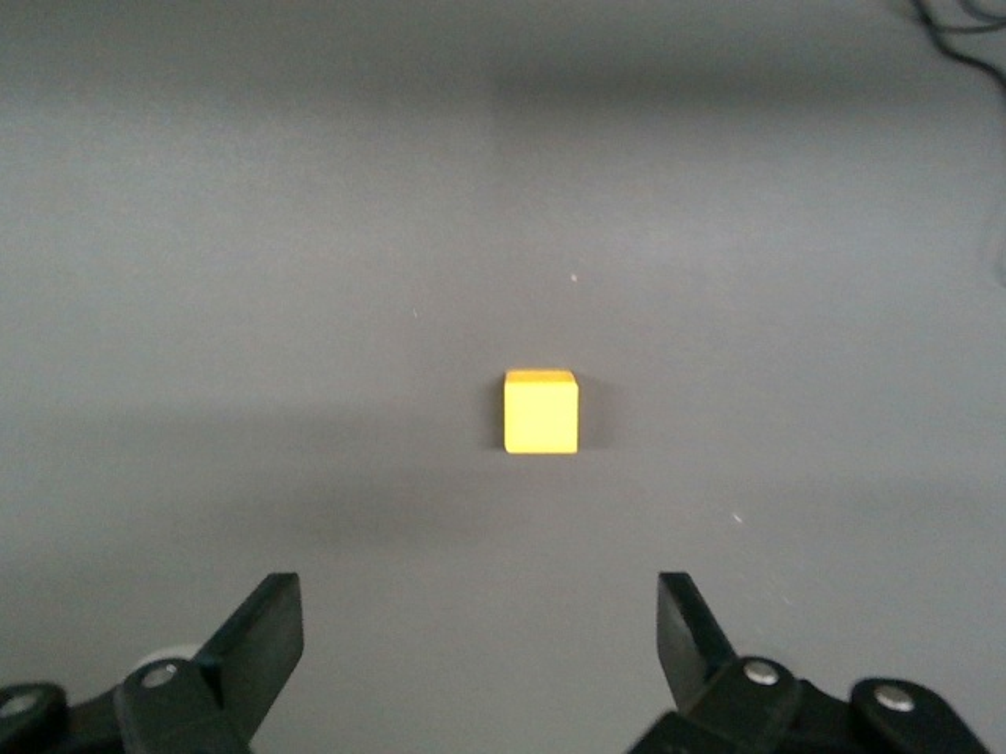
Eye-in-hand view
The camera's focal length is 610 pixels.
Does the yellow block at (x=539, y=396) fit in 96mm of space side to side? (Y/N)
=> Y.
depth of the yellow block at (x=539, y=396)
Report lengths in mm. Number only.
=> 424
